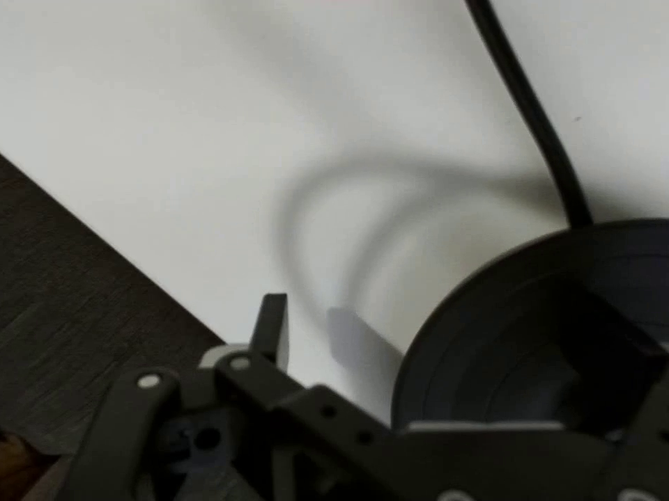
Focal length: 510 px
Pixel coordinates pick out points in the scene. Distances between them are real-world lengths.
| the spot at pixel [157, 431] to the spot at pixel [527, 177] straight line | 132 millimeters. |
| far object the spot at pixel [527, 177] vs the spot at pixel [157, 431] | The spot at pixel [527, 177]. |
| sensor-to-spot at pixel [299, 108] distance | 161 millimeters. |
| range to the spot at pixel [329, 303] | 193 millimeters. |
| direct distance the spot at pixel [329, 303]–the spot at pixel [466, 71] | 93 millimeters. |
| the spot at pixel [435, 387] distance to camera | 174 millimeters. |
